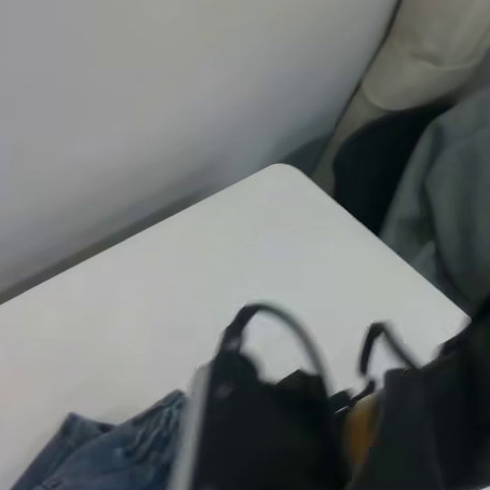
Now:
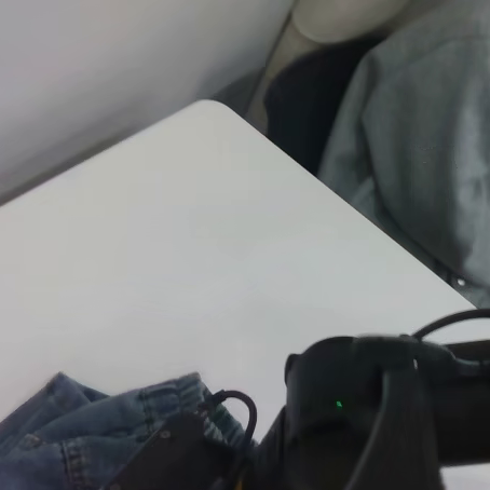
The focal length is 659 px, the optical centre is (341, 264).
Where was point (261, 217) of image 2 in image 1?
[325, 277]
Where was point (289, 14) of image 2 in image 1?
[359, 83]
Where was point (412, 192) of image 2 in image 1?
[474, 257]
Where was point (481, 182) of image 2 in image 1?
out of view
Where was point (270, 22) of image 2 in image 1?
[340, 90]
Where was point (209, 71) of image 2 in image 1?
[281, 136]
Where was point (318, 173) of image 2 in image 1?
[380, 234]
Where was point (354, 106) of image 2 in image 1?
[418, 171]
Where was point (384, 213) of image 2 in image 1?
[445, 276]
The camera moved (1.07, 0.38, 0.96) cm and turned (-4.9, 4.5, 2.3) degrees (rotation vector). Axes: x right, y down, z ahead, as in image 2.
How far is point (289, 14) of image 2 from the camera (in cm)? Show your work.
Match in image 1: (359, 83)
Lens distortion: small
Corrected for the turn = (359, 83) rotated by (4.9, -4.5, -2.3) degrees = (298, 21)
Parallax in x = 298 - 289 = 9 px, too small to triangulate
Depth: about 92.5 cm
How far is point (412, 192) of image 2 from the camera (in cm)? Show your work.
Match in image 1: (474, 257)
Lens distortion: small
Corrected for the turn = (474, 257) rotated by (4.9, -4.5, -2.3) degrees = (420, 197)
Parallax in x = 420 - 412 = 8 px, too small to triangulate
Depth: about 88.0 cm
